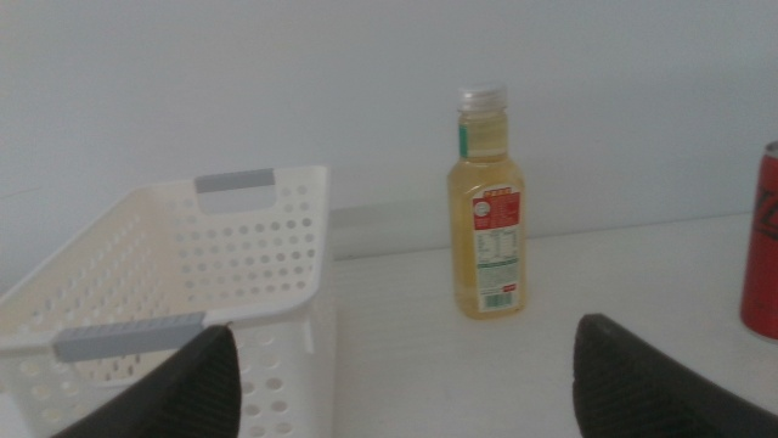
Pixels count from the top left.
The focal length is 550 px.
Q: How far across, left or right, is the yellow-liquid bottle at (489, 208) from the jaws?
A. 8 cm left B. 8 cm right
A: B.
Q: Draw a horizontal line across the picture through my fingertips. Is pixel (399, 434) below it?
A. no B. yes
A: B.
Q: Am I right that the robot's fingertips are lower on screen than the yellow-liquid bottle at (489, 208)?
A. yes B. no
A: A.
